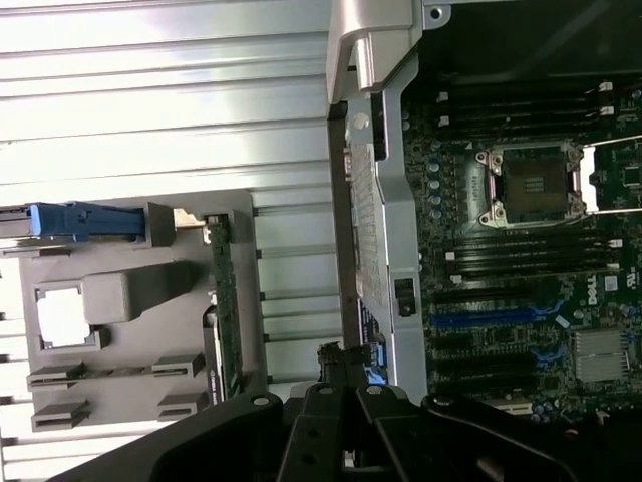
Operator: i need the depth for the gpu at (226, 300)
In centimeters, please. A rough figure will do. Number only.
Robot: 31
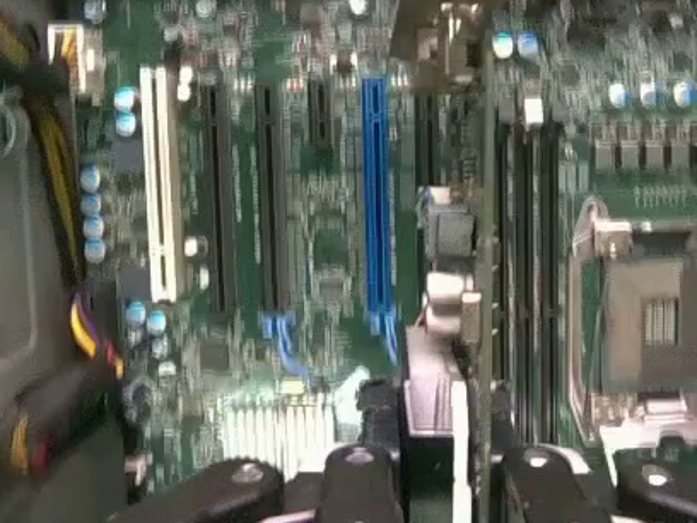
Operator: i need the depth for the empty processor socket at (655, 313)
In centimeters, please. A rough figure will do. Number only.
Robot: 27
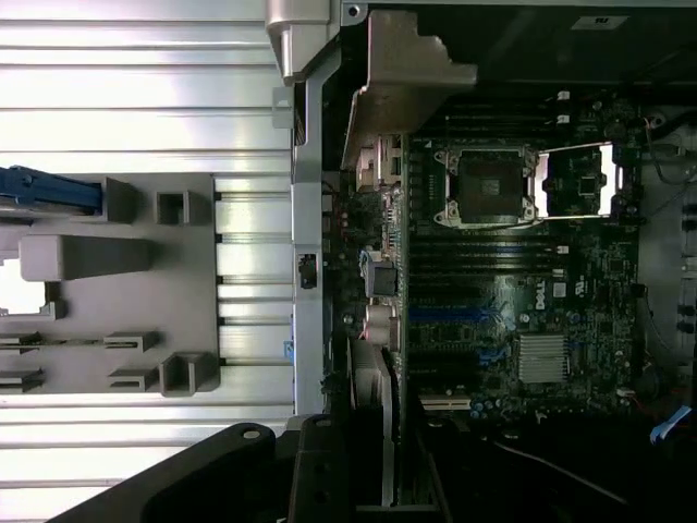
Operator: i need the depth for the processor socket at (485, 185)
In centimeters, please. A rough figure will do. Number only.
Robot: 39
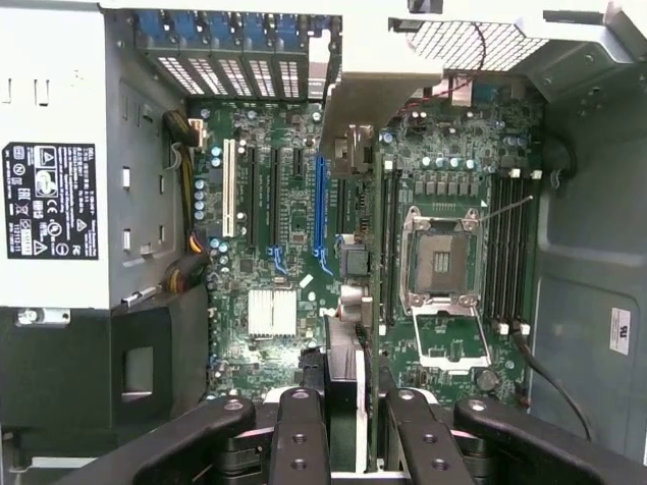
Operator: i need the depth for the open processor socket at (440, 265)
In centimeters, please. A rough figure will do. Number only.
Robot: 38
